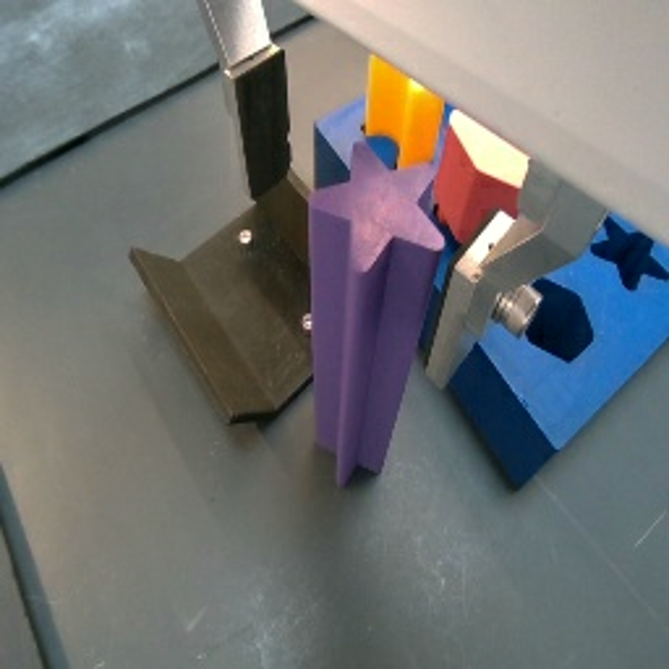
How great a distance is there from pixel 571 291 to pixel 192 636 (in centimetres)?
25.5

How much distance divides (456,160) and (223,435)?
0.182 m

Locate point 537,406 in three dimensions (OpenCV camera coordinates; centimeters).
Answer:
(10.8, 2.8, 20.8)

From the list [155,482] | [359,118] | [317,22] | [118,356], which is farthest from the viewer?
[317,22]

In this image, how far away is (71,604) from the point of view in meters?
0.213

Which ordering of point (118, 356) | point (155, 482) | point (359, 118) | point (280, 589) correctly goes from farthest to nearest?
point (359, 118) → point (118, 356) → point (155, 482) → point (280, 589)

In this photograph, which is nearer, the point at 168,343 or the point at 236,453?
the point at 236,453

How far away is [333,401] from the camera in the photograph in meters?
0.207

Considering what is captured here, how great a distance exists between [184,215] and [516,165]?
24.4 centimetres

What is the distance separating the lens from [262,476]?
242mm

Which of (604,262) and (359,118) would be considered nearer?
(604,262)

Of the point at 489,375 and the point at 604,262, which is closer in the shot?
the point at 489,375

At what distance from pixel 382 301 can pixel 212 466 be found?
0.474 feet

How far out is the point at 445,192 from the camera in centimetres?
24.0

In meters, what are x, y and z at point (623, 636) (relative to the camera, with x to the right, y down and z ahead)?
(0.153, 0.117, 0.210)

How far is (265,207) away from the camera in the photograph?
0.314m

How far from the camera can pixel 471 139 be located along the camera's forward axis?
0.216 metres

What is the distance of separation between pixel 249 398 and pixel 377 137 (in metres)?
0.163

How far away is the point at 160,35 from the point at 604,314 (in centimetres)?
40.8

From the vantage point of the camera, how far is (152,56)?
383 mm

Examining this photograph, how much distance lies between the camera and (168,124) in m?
0.375

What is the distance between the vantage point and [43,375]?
26.8cm

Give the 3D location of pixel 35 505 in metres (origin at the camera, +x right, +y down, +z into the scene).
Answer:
(-0.169, 0.075, 0.234)
